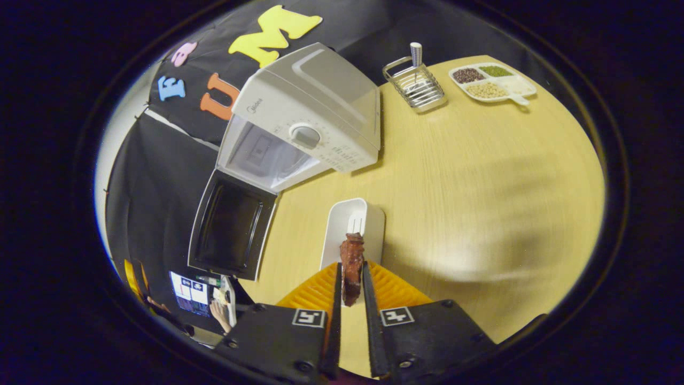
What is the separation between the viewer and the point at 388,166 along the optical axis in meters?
0.28

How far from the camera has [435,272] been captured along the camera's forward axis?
160mm

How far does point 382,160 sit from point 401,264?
20.0cm

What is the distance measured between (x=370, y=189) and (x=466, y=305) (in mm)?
248

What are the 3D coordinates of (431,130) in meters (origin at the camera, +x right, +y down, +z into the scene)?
(0.144, -0.124, 0.240)

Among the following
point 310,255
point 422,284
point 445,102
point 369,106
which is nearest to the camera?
point 422,284

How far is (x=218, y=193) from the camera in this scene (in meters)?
0.43

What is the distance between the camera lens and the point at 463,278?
13.3cm

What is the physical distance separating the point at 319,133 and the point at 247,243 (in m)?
0.47

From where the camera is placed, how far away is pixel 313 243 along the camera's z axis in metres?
0.34

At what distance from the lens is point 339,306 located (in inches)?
3.09

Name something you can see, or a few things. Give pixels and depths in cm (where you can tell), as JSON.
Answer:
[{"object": "white oblong dish", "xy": [368, 219], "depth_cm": 20.7}, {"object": "microwave", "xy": [310, 117], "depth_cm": 18.8}, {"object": "wire rack", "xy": [416, 85]}]

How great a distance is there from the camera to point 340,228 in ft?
0.85

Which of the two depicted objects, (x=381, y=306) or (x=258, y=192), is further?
(x=258, y=192)

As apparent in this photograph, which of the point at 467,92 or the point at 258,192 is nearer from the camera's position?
the point at 467,92

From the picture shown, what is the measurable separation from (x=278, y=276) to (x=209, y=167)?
1.01m

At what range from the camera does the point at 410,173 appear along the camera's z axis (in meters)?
0.24

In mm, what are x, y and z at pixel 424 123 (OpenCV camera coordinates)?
(141, -147, 256)
